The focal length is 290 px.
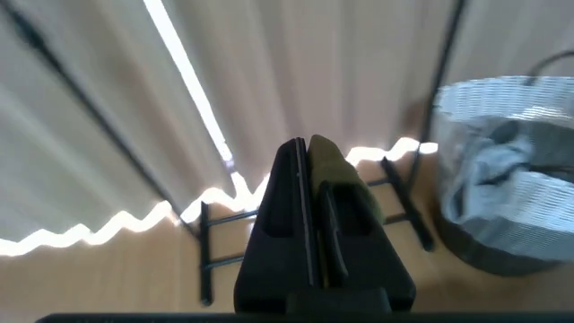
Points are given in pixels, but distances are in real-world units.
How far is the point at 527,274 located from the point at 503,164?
488mm

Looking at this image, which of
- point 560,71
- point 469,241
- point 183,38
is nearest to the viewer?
point 183,38

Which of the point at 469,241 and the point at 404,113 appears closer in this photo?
the point at 469,241

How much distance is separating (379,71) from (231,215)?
0.727m

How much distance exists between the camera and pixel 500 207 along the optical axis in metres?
0.597

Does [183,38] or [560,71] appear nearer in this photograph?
[183,38]

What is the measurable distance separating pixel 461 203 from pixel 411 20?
486 millimetres

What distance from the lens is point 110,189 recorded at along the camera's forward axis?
3.311 ft

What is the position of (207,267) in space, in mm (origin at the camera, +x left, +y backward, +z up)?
(253, -1004, -370)

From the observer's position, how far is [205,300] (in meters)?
0.946

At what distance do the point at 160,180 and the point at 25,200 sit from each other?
17.85 inches

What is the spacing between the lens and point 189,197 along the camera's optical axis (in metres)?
1.147

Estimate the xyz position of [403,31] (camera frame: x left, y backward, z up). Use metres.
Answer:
(-0.330, -0.790, 0.347)

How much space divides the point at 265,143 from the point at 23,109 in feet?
2.115

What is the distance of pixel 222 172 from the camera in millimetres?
1055

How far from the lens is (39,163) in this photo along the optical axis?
2.925 ft

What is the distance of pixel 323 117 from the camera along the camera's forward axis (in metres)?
0.967

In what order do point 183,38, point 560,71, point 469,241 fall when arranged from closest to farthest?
point 183,38
point 469,241
point 560,71

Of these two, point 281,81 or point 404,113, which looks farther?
point 404,113

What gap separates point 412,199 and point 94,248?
1217mm

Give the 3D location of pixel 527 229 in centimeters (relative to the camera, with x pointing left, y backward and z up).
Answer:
(-54.3, -63.5, -15.3)

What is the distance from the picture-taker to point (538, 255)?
691 millimetres

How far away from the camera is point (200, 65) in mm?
729
